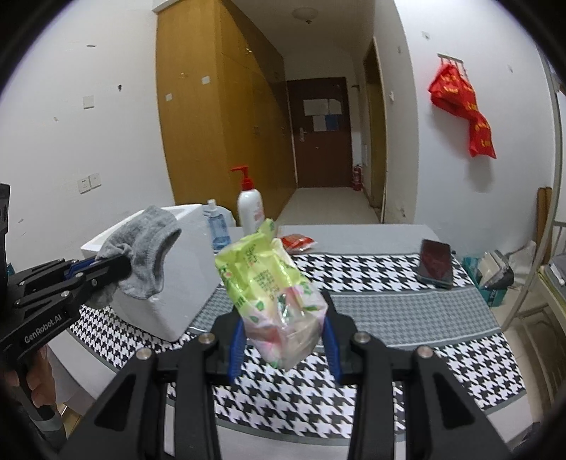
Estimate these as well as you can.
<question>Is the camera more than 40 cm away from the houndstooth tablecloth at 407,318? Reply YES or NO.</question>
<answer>NO.</answer>
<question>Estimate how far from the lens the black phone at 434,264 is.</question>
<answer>Around 35.9 cm.</answer>
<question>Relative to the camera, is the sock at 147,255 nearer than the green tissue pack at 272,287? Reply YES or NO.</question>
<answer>NO.</answer>
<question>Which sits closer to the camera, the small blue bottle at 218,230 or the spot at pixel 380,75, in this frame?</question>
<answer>The small blue bottle at 218,230.</answer>
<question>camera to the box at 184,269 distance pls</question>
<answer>Around 30.6 cm.</answer>
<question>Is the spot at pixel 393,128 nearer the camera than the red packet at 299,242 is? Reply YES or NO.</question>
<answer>NO.</answer>
